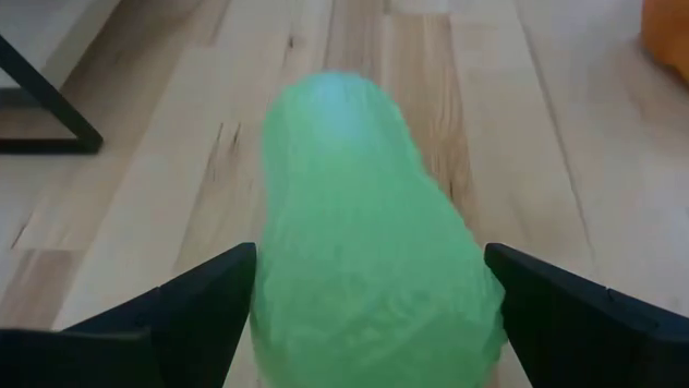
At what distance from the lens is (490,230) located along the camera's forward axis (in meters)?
0.150

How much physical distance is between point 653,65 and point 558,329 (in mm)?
200

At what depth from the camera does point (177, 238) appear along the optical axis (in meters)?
0.159

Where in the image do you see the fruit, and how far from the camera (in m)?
(370,261), 0.086 m

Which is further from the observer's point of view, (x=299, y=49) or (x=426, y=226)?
(x=299, y=49)

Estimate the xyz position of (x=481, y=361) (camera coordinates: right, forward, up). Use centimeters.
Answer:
(3.2, 8.0, -3.9)

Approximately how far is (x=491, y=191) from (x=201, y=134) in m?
0.151

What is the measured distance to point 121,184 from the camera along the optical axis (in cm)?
17.8

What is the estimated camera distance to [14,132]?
200 millimetres

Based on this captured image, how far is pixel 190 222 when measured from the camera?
0.534ft

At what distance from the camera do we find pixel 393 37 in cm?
22.5

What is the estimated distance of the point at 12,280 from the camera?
0.504 ft

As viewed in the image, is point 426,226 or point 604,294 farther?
point 426,226

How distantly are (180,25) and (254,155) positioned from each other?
141 mm

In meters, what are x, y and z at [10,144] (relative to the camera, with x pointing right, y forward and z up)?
(-0.185, 0.194, 0.027)

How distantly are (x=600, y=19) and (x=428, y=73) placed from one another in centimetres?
12.0

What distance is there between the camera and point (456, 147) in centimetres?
17.5

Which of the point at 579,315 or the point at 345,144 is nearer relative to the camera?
the point at 579,315
